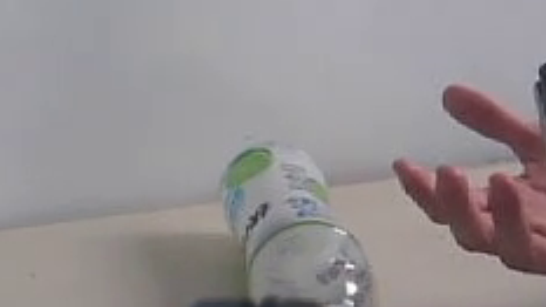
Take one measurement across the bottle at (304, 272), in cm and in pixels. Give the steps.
True size ≈ 6.4 cm
Edge pixels: (249, 289), (364, 255)
Size in pixels = √((364 - 249)² + (289 - 255)²) = 120 px
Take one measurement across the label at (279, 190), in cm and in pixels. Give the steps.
True size ≈ 6.4 cm
Edge pixels: (226, 215), (319, 172)
Size in pixels = √((319 - 226)² + (215 - 172)²) = 102 px
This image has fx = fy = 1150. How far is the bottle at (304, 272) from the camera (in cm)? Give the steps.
Depth = focal length × true size / size in pixels = 1150 × 6.4 / 120 = 61.3 cm
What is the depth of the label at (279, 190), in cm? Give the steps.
Depth = focal length × true size / size in pixels = 1150 × 6.4 / 102 = 72.2 cm
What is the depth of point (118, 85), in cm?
75.4
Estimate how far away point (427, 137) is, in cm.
89.2
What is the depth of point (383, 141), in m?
0.874
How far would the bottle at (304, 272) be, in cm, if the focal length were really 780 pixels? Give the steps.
Depth = focal length × true size / size in pixels = 780 × 6.4 / 120 = 41.6 cm
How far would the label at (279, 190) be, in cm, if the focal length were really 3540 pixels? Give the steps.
Depth = focal length × true size / size in pixels = 3540 × 6.4 / 102 = 222.1 cm
